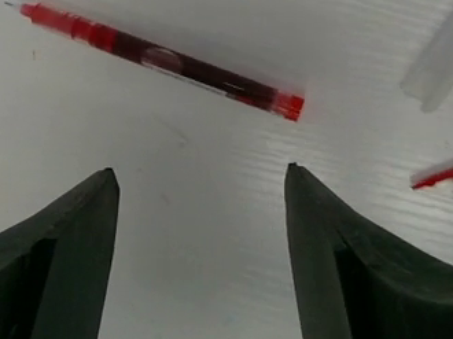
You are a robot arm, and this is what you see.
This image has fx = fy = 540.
Estimate how far the red pen @ (242,89) sits to the left or right of the gripper tips. Answer in cm. Answer in JSON. Positive means right. -> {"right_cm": 1.4}
How far is the red pen @ (242,89) beyond where the jaws currently end, along the gripper axis? Answer in cm. Answer in JSON. -> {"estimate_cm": 5.4}
